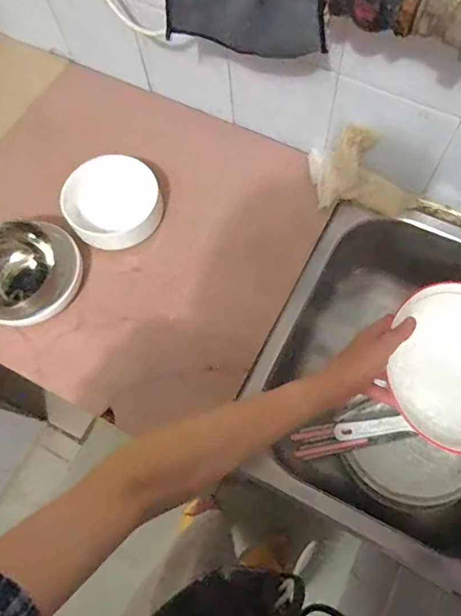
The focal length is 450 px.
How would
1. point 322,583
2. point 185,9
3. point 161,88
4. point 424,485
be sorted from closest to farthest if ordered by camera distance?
point 185,9
point 424,485
point 161,88
point 322,583

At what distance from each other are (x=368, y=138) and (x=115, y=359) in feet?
1.42

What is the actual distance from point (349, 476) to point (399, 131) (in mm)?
447

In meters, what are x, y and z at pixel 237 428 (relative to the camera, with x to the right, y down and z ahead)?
(0.007, 0.108, 0.400)

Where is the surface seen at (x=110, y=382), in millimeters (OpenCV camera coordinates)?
(-152, 96, 580)

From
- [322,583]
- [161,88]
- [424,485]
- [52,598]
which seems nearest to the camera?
[52,598]

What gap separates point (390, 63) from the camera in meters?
0.47

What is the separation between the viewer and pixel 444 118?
1.607 ft

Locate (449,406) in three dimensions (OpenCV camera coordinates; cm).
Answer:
(23.9, 10.6, 46.9)

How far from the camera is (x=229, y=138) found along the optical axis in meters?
0.69

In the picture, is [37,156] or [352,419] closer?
[352,419]

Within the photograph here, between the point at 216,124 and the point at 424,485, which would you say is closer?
the point at 424,485

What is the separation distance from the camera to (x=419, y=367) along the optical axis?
48.7 centimetres

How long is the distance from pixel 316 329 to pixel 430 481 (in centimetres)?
25.6

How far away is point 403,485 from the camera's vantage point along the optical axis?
574mm

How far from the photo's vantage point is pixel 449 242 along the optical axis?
0.61 metres

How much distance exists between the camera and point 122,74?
0.71m

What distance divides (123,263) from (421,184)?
0.41 metres

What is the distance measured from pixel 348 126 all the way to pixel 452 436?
1.291 feet

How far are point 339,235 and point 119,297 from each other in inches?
12.10

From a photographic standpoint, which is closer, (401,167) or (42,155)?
(401,167)

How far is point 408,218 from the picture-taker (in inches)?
23.95

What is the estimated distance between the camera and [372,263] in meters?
0.65
